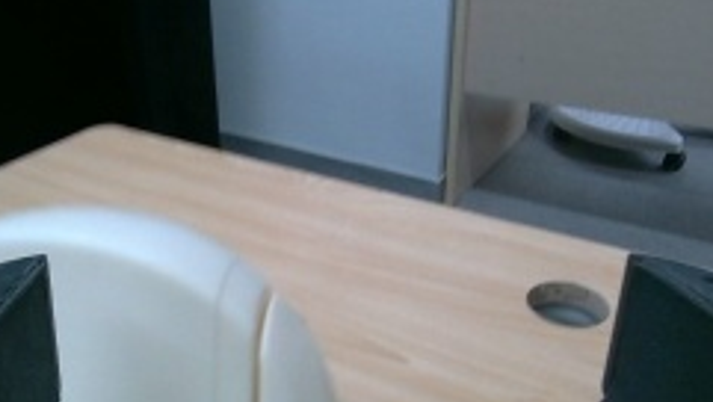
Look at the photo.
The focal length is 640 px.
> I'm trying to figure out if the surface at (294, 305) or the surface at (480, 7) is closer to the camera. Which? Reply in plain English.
Looking at the surface at (294, 305) and the surface at (480, 7), what sits nearer the lens is the surface at (294, 305).
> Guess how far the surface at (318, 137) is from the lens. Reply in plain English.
The camera is separated from the surface at (318, 137) by 1.82 metres.
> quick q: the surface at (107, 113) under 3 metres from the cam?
yes
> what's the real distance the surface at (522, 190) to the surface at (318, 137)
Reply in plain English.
The distance of the surface at (522, 190) from the surface at (318, 137) is about 0.57 metres.
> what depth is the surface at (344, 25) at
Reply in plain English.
In camera coordinates, the surface at (344, 25) has a depth of 1.64 metres.
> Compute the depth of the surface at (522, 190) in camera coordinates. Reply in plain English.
From the viewpoint of this photo, the surface at (522, 190) is 1.79 metres away.
